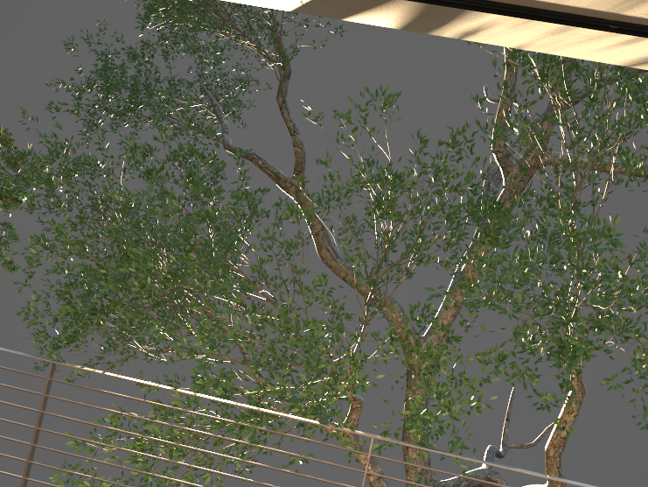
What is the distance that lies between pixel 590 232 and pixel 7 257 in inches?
778

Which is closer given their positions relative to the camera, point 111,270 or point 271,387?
point 271,387

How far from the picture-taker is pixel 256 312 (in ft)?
25.7

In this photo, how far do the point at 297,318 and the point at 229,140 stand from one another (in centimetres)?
598

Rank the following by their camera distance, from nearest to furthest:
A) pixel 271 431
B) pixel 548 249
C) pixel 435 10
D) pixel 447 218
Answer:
1. pixel 435 10
2. pixel 271 431
3. pixel 447 218
4. pixel 548 249

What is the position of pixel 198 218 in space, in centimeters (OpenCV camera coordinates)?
(-118, -23, 742)

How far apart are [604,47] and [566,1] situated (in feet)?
2.09

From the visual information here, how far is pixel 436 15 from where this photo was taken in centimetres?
309

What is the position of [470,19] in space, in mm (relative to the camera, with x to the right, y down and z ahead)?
(580, -886, 3040)

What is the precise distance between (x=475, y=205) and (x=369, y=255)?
1.09 m

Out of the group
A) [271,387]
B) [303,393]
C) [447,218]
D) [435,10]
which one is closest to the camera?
[435,10]

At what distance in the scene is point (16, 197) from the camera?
856 inches

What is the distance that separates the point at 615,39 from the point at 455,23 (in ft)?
2.14

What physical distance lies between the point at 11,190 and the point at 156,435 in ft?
52.7

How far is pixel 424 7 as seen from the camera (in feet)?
9.82

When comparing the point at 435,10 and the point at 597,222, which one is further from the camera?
the point at 597,222

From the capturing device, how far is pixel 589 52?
3.20 meters

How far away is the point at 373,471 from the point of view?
31.8 feet

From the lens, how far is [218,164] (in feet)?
32.5

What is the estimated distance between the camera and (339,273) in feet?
37.8

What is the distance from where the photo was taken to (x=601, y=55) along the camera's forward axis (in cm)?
321

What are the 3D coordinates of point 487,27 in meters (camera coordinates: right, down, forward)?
(0.67, -0.88, 3.12)

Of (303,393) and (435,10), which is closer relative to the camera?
(435,10)
